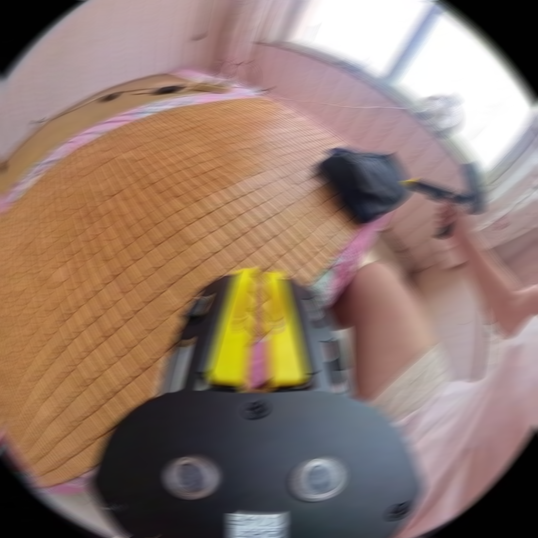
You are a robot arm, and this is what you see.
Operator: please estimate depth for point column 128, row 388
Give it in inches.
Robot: It's about 7.6 inches away.
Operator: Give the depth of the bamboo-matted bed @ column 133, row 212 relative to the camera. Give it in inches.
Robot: That's 12.2 inches.
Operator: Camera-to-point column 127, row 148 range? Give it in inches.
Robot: Somewhere near 14.6 inches.
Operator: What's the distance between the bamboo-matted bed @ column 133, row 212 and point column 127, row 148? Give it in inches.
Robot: Roughly 11.5 inches.
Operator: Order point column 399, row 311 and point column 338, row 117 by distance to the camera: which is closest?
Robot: Point column 399, row 311 sits closer.
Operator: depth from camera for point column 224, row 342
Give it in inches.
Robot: 2.8 inches.
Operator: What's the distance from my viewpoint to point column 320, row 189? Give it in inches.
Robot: It's 19.4 inches away.
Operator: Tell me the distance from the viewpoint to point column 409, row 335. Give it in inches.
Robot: Maybe 10.5 inches.
